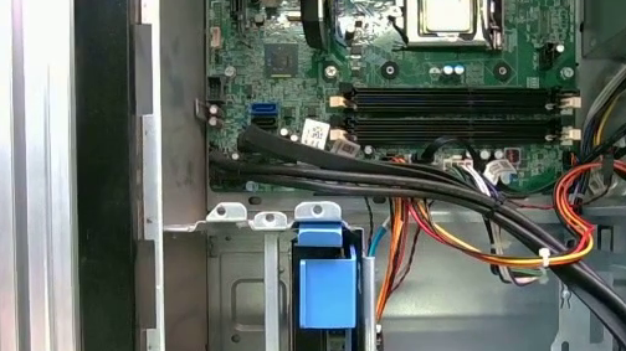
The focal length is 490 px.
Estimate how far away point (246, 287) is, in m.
0.339
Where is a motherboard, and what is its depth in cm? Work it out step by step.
Position in the image: (363, 41)
Endpoints: (208, 58), (575, 58)
Apparent size = 575 - 208 = 367 px
Physical size ~ 24.4 cm
Depth = focal length * physical size / apparent size = 490 * 24.4 / 367 = 32.6 cm
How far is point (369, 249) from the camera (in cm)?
27.3
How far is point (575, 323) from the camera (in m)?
0.287
